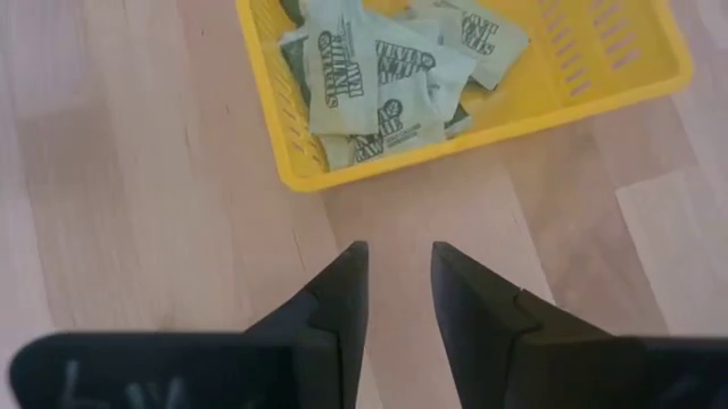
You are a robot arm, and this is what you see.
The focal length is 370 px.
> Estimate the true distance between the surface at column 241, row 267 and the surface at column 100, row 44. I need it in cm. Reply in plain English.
14.2 cm or so.
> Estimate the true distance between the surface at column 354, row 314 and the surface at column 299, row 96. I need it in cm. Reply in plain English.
12.1 cm or so.
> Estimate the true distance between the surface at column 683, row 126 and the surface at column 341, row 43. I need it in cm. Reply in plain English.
17.7 cm or so.
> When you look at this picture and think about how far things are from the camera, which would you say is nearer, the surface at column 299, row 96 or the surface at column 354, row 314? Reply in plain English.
Going with the surface at column 354, row 314.
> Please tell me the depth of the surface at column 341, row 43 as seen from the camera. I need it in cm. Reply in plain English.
The camera is 15.8 cm from the surface at column 341, row 43.
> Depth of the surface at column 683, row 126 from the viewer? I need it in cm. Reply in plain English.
18.6 cm or so.
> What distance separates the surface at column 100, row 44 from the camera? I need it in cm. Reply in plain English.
Approximately 19.3 cm.
